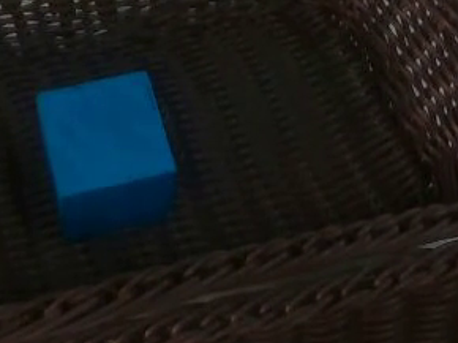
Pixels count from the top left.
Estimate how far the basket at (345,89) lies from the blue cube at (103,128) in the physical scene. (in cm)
About 14.6 centimeters.
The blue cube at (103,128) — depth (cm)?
About 40.0 centimeters.
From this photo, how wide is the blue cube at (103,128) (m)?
About 0.049 meters.
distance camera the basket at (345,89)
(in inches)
About 19.1 inches.
